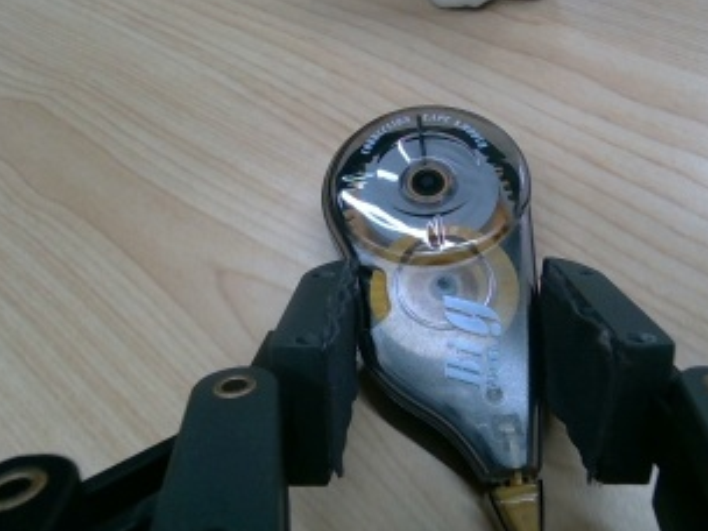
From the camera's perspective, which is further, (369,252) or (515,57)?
(515,57)

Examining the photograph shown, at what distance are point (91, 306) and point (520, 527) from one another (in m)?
0.11

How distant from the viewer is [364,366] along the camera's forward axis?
0.10 metres

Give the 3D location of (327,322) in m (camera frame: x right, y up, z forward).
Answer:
(-0.004, -0.008, 0.075)

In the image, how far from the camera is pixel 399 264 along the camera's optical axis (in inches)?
3.76

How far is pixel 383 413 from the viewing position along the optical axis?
3.63 inches

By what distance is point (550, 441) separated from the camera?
3.30 inches

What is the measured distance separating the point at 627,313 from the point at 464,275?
30 mm

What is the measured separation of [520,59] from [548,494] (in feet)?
0.42

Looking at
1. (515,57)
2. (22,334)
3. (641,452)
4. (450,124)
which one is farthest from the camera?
(515,57)

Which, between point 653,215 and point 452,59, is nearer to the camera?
point 653,215

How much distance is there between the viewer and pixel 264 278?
13.0 centimetres

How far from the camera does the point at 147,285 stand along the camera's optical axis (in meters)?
0.14

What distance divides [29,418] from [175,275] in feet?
0.15

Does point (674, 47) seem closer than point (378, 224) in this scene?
No

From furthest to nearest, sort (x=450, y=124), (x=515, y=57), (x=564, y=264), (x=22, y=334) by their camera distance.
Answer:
(x=515, y=57) → (x=22, y=334) → (x=450, y=124) → (x=564, y=264)

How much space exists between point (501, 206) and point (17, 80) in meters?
0.19

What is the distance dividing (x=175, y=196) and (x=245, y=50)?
65 mm

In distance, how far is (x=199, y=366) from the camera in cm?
12.1

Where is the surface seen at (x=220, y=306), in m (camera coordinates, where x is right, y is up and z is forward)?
(-0.032, -0.010, 0.128)

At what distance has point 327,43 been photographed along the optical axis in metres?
0.18

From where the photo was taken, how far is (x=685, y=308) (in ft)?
0.34

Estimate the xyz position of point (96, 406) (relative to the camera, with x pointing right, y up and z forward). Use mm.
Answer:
(-58, -32, 121)
